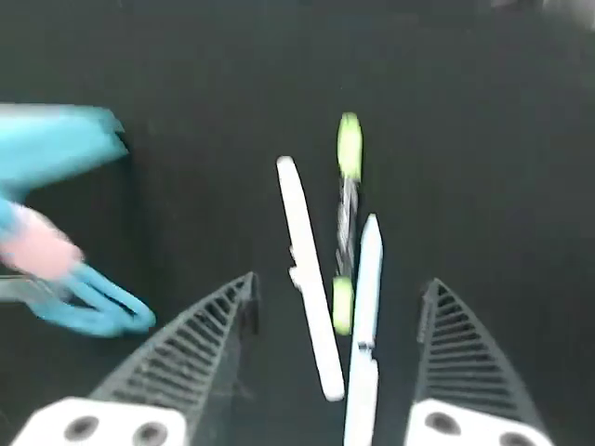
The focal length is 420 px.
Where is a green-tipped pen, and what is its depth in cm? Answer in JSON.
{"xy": [349, 153], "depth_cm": 26.5}
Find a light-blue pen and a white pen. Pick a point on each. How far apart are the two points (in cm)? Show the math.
Light-blue pen: pixel (369, 269), depth ≈ 24.4 cm
White pen: pixel (307, 289), depth ≈ 24.2 cm
Difference across the image ≈ 3.8 cm
Depth difference = 24.4 − 24.2 = 0.2 cm
Distance = √(difference across the image² + depth difference²) = √(3.8² + 0.2²) = 3.8 cm
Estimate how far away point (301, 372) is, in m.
0.230
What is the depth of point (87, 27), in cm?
30.6
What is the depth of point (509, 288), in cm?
24.9
